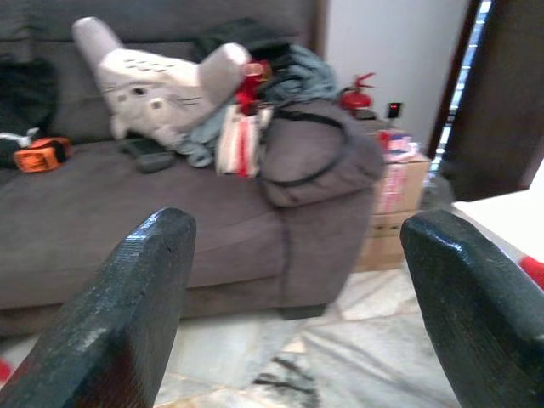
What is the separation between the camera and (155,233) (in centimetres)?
8.0

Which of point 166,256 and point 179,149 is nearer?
point 166,256

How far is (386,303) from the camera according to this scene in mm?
1118

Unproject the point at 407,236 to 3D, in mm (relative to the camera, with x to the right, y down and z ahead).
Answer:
(38, 10, 98)

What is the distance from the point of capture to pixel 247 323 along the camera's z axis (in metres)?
1.038

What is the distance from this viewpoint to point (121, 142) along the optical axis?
39.42 inches

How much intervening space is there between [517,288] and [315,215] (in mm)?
779

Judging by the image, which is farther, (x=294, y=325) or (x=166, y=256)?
(x=294, y=325)

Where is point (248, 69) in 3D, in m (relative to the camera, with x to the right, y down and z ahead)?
(-0.047, -0.252, 0.664)

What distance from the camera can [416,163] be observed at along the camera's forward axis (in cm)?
105.6

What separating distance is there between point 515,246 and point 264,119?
2.265 ft

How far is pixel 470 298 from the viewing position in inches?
2.67

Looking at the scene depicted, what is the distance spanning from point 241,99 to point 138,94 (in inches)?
15.57

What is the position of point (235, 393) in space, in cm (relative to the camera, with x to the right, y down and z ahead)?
(-9.6, 48.6, 86.3)

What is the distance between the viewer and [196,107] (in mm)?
925

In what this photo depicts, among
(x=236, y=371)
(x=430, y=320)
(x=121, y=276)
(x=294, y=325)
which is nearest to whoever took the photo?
(x=121, y=276)

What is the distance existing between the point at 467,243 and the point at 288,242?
0.793 metres

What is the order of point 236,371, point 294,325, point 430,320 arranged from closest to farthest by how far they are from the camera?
1. point 430,320
2. point 236,371
3. point 294,325

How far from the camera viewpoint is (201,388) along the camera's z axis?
87.0 cm

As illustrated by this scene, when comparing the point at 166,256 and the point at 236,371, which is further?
the point at 236,371

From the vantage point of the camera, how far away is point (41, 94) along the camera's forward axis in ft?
3.444

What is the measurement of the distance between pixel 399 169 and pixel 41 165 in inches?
39.36

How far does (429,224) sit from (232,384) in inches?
36.59
